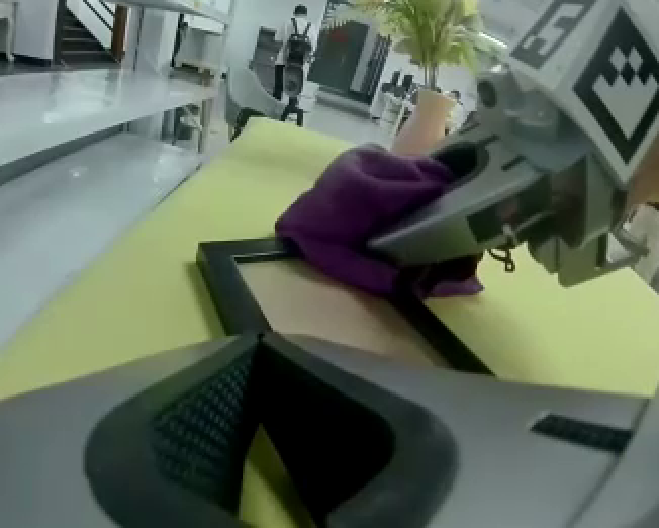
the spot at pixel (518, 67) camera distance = 14.9 centimeters
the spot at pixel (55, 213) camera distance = 82.5 centimeters
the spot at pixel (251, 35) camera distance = 394.7 centimeters
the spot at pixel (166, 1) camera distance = 65.0 centimeters
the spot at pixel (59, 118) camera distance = 45.4 centimeters
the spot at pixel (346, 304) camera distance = 18.0 centimeters
